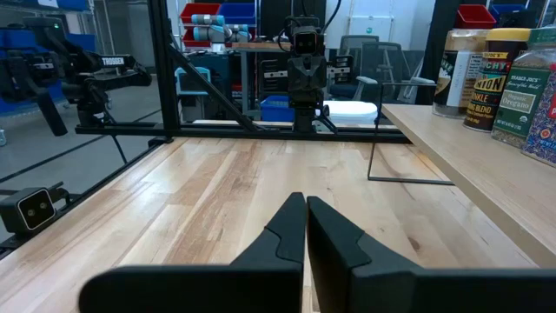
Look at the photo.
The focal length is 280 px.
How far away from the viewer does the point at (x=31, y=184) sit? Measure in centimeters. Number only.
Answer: 206.6
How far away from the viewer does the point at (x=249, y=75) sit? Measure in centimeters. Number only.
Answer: 282.0
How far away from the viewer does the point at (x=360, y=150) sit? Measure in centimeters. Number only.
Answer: 67.9
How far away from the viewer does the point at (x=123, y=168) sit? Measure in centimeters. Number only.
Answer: 57.4
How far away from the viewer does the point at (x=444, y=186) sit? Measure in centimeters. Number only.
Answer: 51.7
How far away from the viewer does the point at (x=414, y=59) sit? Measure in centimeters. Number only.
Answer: 416.6
